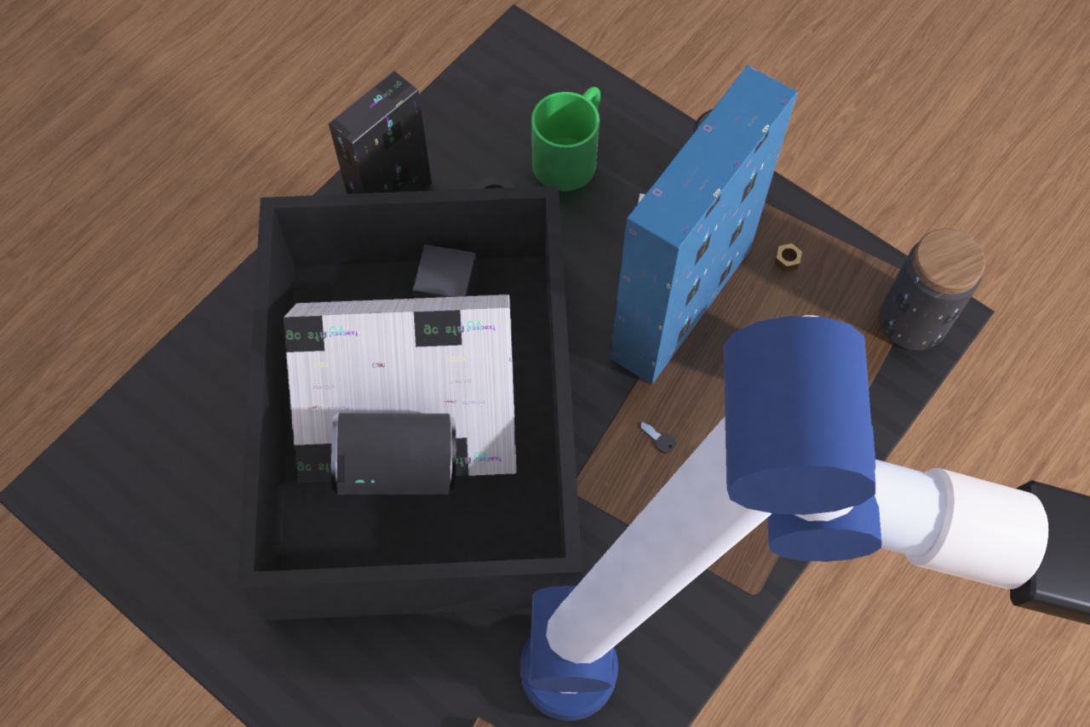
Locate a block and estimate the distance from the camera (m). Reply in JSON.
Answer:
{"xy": [445, 273], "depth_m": 1.275}

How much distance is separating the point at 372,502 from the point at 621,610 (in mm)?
446

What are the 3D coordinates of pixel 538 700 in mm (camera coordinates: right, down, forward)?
(-6, 304, 1116)

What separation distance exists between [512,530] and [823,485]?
67.9cm

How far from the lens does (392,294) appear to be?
4.355ft

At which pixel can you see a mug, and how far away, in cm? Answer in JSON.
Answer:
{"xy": [565, 128], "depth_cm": 139.7}

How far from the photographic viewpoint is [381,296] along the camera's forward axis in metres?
1.327

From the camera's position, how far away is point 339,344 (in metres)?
1.148

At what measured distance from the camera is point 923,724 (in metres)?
1.958

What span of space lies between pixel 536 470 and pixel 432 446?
174mm

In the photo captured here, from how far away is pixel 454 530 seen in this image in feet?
3.988

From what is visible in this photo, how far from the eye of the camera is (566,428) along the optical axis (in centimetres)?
113.6

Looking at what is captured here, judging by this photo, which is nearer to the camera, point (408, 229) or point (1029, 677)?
point (408, 229)

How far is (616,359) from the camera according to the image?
4.228 feet

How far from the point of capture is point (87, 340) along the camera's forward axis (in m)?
2.243

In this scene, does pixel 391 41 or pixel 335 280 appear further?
pixel 391 41

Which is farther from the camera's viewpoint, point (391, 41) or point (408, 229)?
point (391, 41)

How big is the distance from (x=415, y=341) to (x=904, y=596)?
3.993 feet

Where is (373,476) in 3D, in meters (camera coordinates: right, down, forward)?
(-0.152, 0.100, 1.095)
